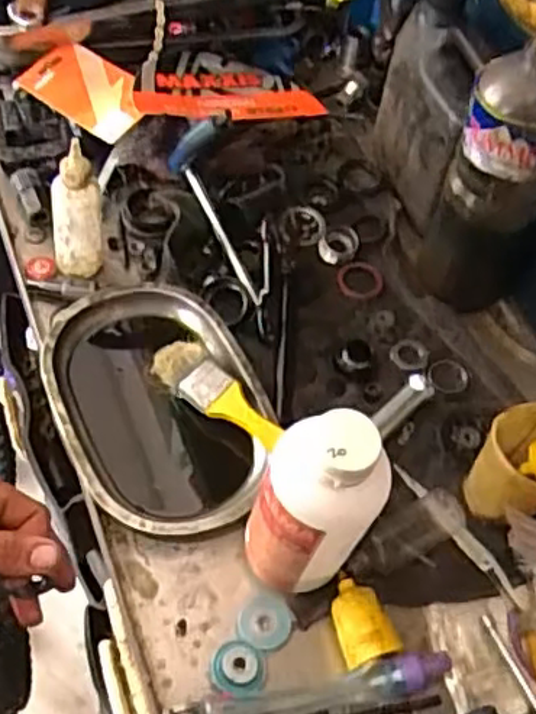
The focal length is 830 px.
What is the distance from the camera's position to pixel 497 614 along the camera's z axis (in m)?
0.615

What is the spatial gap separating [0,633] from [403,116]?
669 millimetres

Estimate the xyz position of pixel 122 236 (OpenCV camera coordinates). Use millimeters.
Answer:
(-133, -110, 753)

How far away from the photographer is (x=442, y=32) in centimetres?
70.2

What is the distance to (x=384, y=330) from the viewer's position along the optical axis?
0.730m

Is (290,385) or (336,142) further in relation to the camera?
(336,142)

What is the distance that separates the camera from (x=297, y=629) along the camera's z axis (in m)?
0.594

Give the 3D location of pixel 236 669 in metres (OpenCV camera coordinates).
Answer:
(-0.021, 0.210, 0.554)

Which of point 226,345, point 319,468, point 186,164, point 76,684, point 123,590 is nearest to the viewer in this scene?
point 319,468

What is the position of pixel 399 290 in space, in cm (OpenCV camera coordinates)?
(11.7, -6.0, 74.8)

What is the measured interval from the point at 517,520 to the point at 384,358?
20.4 cm

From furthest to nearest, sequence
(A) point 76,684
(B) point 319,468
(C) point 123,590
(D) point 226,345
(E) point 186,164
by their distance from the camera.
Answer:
(A) point 76,684 > (E) point 186,164 > (D) point 226,345 > (C) point 123,590 > (B) point 319,468

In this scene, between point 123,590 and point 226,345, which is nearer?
point 123,590

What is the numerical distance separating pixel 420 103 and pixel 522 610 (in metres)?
0.420

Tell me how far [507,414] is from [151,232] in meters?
0.355

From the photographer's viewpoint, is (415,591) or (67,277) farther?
(67,277)

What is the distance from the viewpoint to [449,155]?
69.7 cm

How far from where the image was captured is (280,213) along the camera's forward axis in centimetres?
79.8

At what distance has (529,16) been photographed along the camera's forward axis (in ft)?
1.663

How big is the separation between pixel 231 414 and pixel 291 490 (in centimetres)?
16.5

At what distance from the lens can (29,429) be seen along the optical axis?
955mm

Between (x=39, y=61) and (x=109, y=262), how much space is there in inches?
8.80

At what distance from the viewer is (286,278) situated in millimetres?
744
